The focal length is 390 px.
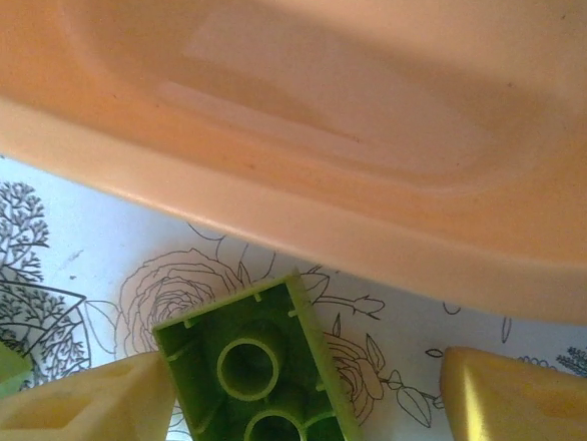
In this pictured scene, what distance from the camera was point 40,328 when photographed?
110 millimetres

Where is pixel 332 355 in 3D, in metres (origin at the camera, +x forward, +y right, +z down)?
(0.101, 0.010, 0.035)

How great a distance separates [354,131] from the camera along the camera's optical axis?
0.099 metres

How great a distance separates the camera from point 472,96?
0.095 metres

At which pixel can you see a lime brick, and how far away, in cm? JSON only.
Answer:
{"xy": [255, 380], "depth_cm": 9.5}

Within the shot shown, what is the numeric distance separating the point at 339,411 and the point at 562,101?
0.293 ft

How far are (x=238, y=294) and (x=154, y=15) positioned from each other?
76 millimetres

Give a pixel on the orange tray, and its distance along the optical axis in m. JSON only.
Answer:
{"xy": [381, 129], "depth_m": 0.098}

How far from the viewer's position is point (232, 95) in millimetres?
101

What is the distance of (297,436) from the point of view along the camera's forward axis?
94 millimetres

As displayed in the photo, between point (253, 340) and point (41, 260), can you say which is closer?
point (253, 340)

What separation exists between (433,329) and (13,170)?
0.402ft

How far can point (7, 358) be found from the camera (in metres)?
0.108

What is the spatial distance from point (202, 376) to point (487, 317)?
0.073 m

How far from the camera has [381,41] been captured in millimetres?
98

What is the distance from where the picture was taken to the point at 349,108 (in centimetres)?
9.9

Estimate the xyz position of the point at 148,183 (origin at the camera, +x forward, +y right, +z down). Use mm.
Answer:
(38, -14, -4)
